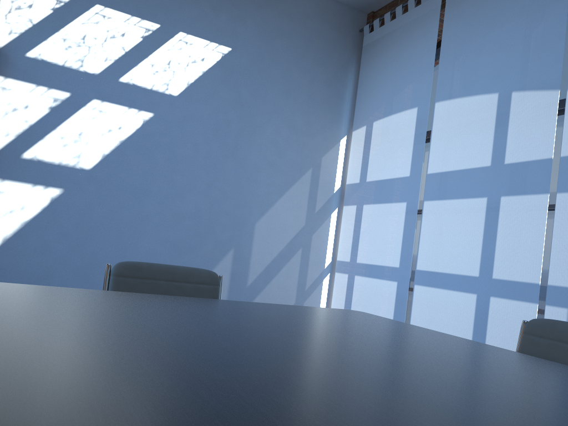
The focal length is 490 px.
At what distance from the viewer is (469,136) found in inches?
160

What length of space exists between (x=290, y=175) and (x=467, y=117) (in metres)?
1.96

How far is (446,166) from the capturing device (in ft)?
13.9

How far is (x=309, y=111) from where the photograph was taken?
17.9 ft

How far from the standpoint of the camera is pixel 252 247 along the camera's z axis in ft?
17.0

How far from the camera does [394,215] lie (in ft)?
15.6

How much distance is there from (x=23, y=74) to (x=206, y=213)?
6.55 ft

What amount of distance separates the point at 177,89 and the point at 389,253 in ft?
8.55

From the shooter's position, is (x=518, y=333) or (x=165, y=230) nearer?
(x=518, y=333)

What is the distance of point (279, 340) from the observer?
4.18 ft

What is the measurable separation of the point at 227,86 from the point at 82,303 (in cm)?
393

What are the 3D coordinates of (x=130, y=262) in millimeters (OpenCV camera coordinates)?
(-695, 135, 2218)

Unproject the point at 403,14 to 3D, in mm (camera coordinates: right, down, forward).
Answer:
(1234, -2251, 5076)

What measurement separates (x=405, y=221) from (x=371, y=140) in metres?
1.10

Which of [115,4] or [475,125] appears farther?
[115,4]

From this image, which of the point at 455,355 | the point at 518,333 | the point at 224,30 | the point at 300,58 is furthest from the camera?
the point at 300,58

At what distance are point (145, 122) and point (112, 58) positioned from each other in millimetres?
628

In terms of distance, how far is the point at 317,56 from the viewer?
18.1 feet

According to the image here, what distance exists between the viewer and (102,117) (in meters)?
4.48

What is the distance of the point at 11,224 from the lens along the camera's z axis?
4.16 m

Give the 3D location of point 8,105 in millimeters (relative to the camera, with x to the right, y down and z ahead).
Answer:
(-2319, -1067, 4130)

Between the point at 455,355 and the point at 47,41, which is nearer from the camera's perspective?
the point at 455,355

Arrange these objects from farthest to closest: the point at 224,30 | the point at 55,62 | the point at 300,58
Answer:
the point at 300,58, the point at 224,30, the point at 55,62
